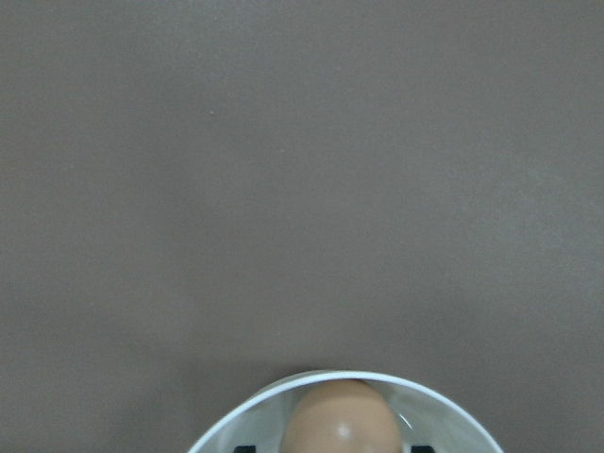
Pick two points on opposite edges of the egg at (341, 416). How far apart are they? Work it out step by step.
Physical size ≈ 3.4 cm
Edges: (291, 416), (394, 416)
Size in pixels = 394 − 291 = 103 px
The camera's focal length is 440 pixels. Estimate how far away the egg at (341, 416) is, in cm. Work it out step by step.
Distance = focal length × physical size ÷ size in pixels = 440 × 3.4 ÷ 103 = 14.5 cm
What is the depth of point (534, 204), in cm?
18.9
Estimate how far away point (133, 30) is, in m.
0.175
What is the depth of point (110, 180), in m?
0.171
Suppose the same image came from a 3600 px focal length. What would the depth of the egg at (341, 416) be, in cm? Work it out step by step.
Distance = focal length × physical size ÷ size in pixels = 3600 × 3.4 ÷ 103 = 118.8 cm
